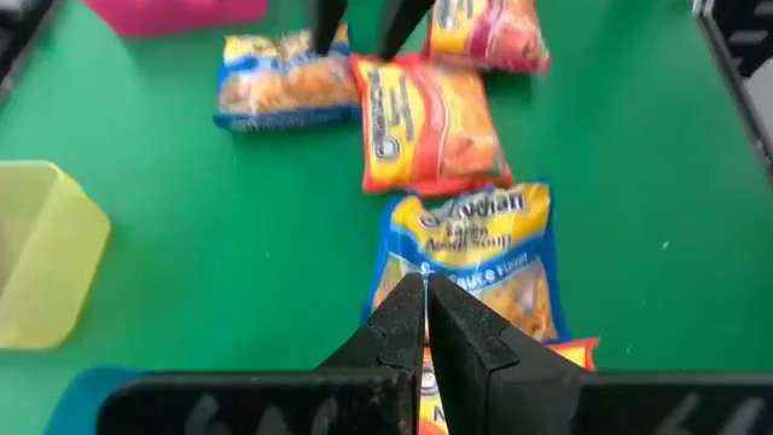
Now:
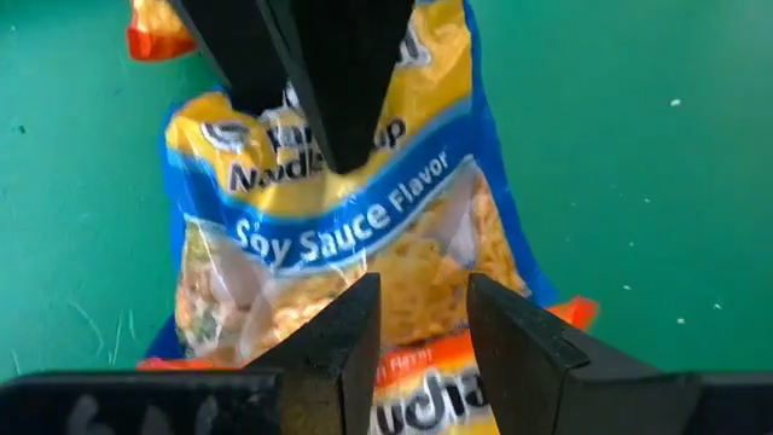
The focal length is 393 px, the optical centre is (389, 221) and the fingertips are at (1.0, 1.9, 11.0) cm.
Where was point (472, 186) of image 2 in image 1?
[537, 273]
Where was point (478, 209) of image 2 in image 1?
[538, 285]
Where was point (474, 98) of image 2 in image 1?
[545, 232]
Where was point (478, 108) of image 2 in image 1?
[547, 237]
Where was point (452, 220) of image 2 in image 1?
[523, 286]
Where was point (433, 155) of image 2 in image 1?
[520, 253]
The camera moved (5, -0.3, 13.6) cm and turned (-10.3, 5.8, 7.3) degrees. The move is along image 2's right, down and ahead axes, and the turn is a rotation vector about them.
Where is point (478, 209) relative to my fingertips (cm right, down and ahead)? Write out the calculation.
In image 1: (538, 285)
Lens distortion: too large to triangulate
Estimated depth: about 12.6 cm
Right of the camera = (x - centre x) * depth / focal length = (478 - 389) * 12.6 / 393 = 2.9 cm
Down from the camera = (y - centre y) * depth / focal length = (209 - 221) * 12.6 / 393 = -0.4 cm
Offset = (right, down, depth) - fingertips = (2.9, -0.4, 12.6) - (1.0, 1.9, 11.0) = (1.9, -2.3, 1.6) cm
Between the fingers? no
